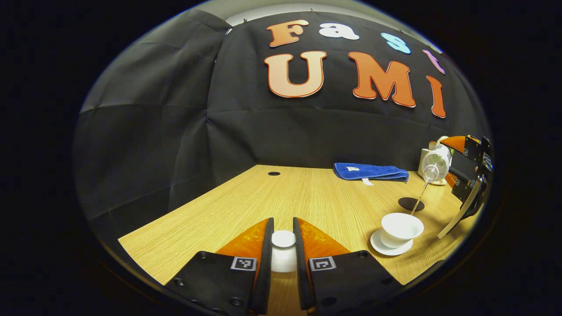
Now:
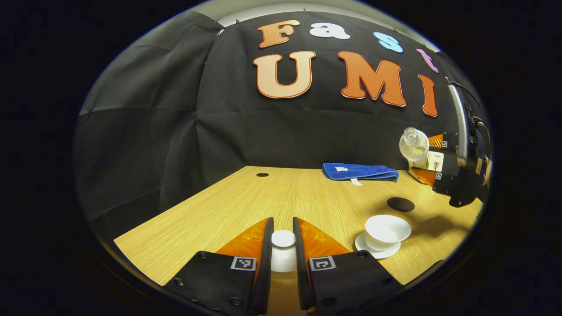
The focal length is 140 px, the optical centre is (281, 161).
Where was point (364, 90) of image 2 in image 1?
[375, 90]
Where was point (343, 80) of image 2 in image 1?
[354, 80]
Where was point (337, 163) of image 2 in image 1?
[348, 163]
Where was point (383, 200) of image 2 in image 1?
[394, 200]
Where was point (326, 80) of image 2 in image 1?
[338, 80]
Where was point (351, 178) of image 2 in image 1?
[362, 178]
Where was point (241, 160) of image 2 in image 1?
[252, 159]
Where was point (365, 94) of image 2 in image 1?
[376, 94]
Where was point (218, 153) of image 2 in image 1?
[229, 151]
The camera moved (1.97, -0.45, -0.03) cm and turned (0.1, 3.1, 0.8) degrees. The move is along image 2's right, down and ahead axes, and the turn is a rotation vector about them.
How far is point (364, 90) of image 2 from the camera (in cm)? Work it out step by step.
Same point in image 1: (375, 90)
Lens distortion: too large to triangulate
Estimated depth: about 51.2 cm
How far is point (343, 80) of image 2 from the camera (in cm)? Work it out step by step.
Same point in image 1: (354, 80)
Lens distortion: too large to triangulate
Estimated depth: about 52.3 cm
